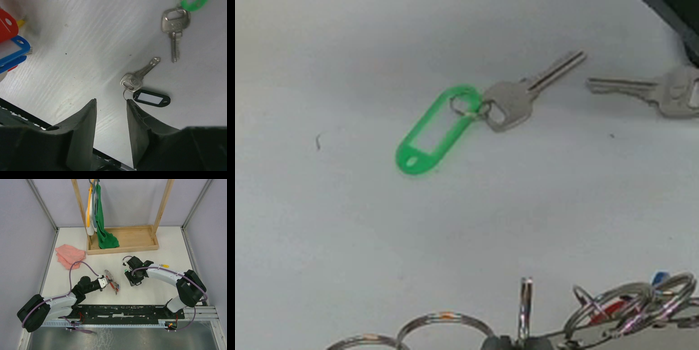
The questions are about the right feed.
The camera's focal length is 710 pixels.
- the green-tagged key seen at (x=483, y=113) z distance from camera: 310 mm
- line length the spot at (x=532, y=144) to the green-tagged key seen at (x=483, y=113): 29 mm
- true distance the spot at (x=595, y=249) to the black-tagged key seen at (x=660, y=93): 74 mm
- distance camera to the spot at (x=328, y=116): 343 mm
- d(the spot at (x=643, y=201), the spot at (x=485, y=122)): 82 mm
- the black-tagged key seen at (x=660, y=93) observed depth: 285 mm
